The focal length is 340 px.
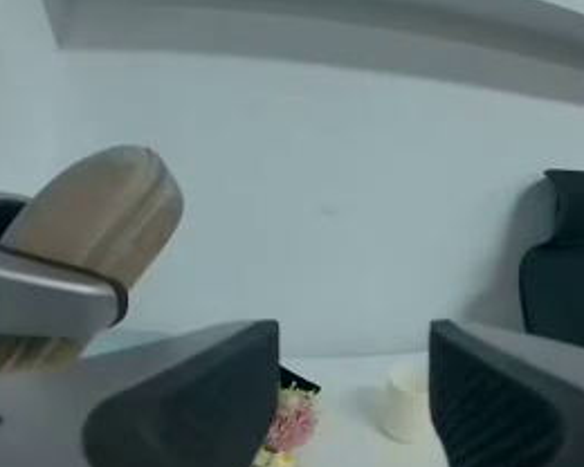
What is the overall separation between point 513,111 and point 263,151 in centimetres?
56.4

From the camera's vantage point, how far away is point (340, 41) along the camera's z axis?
58.2cm

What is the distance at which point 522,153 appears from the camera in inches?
25.68

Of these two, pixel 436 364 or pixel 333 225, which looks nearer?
pixel 436 364

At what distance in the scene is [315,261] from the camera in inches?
26.90

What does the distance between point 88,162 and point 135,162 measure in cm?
3.1

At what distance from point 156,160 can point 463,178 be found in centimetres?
65.2

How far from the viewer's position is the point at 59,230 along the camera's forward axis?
164 mm

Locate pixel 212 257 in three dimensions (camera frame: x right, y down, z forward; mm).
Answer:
(-154, 48, 672)

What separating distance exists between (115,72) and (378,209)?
0.587 meters

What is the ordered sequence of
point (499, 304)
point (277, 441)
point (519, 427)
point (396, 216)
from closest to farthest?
point (519, 427) < point (277, 441) < point (396, 216) < point (499, 304)

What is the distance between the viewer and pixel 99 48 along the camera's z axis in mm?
573

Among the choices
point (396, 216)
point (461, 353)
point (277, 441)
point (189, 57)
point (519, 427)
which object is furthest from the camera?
point (396, 216)

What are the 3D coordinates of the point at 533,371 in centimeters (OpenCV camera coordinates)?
(5.1, 3.3, 6.4)

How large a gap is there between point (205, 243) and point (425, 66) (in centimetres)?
57.0

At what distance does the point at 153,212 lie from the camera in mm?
177

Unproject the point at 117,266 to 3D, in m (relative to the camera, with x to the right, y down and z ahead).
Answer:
(-0.088, 0.019, 0.170)

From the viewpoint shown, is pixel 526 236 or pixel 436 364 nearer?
pixel 436 364

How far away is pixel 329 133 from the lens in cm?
62.7

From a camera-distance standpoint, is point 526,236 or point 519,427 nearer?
point 519,427

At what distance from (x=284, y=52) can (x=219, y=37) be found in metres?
0.131

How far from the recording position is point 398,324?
0.724 m

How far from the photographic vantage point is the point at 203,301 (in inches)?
27.26
